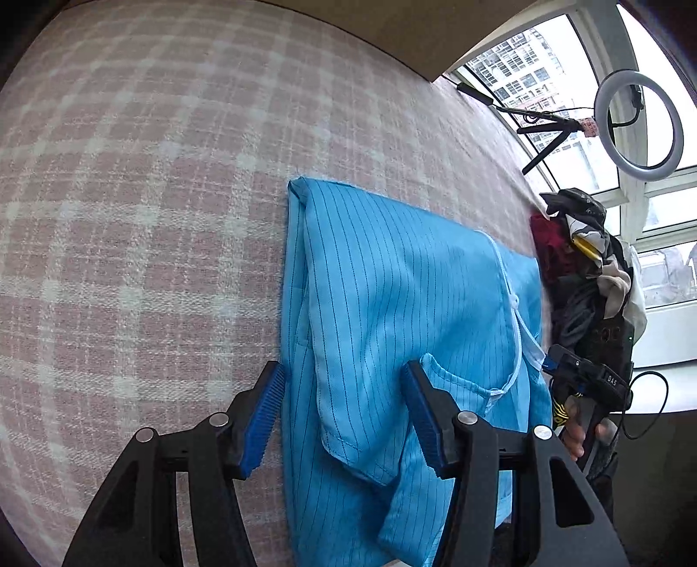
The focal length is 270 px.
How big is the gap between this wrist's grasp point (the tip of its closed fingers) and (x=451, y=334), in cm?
5.7

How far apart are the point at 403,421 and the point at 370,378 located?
30 millimetres

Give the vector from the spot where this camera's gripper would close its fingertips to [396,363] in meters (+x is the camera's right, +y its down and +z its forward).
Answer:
(0.022, -0.005, -0.020)

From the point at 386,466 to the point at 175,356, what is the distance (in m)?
0.102

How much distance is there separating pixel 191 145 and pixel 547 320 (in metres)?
0.500

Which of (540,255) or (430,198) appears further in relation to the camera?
(540,255)

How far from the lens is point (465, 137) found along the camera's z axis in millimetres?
272

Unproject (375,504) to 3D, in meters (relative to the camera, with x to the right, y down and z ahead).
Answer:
(0.014, 0.100, 0.099)

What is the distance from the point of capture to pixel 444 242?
13.9 centimetres

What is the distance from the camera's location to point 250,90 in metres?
0.129

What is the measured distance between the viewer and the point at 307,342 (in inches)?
4.30

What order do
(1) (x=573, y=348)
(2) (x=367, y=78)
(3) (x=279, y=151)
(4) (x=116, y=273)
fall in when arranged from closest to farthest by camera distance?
(4) (x=116, y=273), (3) (x=279, y=151), (2) (x=367, y=78), (1) (x=573, y=348)

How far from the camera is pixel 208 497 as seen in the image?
4.2cm

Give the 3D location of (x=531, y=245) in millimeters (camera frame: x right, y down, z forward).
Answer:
(292, -76, 344)

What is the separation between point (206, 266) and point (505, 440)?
13.5cm

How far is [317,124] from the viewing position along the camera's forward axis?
15.2 cm

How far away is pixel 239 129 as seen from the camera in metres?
0.124

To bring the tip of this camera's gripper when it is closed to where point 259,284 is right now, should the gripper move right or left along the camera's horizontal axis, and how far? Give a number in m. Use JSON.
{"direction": "left", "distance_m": 0.040}

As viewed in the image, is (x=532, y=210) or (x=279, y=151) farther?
(x=532, y=210)

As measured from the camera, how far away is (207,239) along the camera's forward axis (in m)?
0.111

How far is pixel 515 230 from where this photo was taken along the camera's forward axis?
30.8 cm

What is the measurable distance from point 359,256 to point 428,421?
69 mm

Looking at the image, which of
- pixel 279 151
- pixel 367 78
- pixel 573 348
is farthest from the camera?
pixel 573 348

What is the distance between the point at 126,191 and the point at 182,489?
0.458 ft

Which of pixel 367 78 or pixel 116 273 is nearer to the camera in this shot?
pixel 116 273

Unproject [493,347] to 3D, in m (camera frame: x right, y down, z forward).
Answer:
(0.092, 0.033, 0.147)

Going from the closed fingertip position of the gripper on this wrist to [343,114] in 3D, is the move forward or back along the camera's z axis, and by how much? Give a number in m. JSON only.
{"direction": "forward", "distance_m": 0.035}
